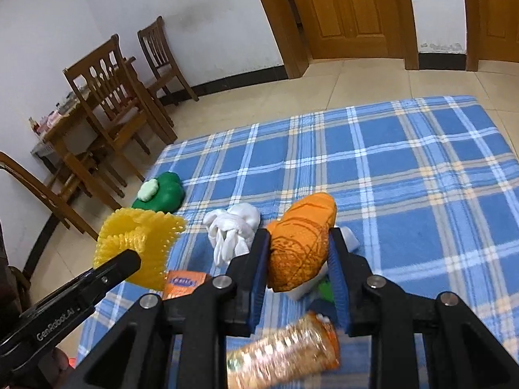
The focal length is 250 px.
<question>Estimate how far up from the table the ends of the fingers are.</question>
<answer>8.5 cm</answer>
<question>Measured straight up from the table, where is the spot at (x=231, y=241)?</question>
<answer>3.7 cm</answer>
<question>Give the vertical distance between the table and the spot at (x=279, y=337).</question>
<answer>1.9 cm</answer>
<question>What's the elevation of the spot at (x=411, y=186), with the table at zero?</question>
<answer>0.0 cm</answer>
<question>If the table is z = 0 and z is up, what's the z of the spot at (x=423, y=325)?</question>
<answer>11.4 cm</answer>
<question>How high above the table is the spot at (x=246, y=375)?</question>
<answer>2.0 cm</answer>
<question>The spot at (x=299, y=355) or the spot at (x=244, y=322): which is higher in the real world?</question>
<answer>the spot at (x=244, y=322)</answer>
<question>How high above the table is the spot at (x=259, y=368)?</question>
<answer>2.0 cm</answer>
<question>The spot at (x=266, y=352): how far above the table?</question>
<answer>1.9 cm</answer>
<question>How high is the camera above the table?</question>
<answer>19.7 cm</answer>
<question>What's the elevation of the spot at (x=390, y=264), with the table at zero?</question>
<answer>0.0 cm</answer>
